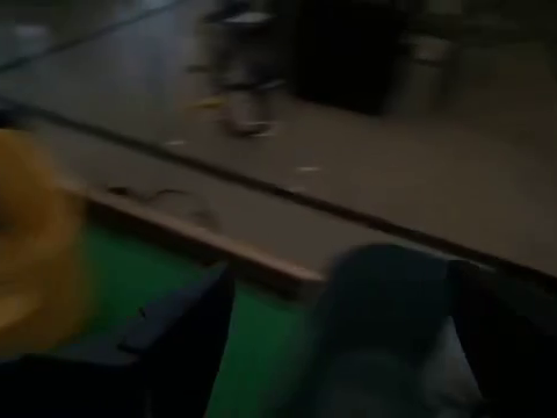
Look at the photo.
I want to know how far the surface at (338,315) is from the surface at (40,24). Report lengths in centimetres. About 375.7 centimetres.
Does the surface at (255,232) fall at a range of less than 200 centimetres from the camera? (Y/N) Y.
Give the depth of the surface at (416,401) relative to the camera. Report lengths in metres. About 0.256 metres.
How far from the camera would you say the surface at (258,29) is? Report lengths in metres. About 2.957 metres.
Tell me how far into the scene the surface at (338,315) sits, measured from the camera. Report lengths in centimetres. About 27.5 centimetres.
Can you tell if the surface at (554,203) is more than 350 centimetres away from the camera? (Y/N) N.
